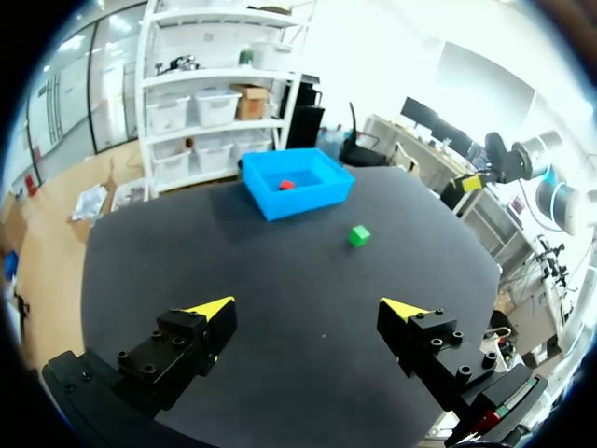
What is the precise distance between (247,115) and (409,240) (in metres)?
1.34

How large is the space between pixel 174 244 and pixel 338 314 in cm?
30.7

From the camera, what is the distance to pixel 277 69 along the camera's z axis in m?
1.09

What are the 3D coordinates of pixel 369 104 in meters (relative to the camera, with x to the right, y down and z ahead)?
(0.860, -1.697, 2.206)

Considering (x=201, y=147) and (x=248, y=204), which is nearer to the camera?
(x=248, y=204)

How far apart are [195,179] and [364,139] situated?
1.93 m

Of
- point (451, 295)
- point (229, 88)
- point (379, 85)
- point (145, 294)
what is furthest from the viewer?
point (379, 85)

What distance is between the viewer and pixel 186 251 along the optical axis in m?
0.29

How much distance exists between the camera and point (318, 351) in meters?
0.24

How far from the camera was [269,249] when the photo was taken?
34.8 centimetres

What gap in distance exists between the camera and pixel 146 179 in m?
1.10

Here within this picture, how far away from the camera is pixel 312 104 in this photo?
1608mm

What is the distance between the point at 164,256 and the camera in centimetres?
27.3

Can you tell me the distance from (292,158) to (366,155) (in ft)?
4.11

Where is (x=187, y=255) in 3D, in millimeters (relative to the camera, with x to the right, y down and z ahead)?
(-205, 46, 290)

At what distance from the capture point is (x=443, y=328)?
0.05m

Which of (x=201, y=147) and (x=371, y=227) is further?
(x=201, y=147)

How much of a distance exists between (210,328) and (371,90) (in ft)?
9.44

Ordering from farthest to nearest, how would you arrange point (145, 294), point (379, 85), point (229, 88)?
point (379, 85), point (229, 88), point (145, 294)

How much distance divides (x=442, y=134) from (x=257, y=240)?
310.3cm

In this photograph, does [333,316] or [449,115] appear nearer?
[333,316]

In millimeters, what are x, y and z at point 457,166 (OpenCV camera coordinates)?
(1851, -758, 1810)

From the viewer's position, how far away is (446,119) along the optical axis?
6.917 feet
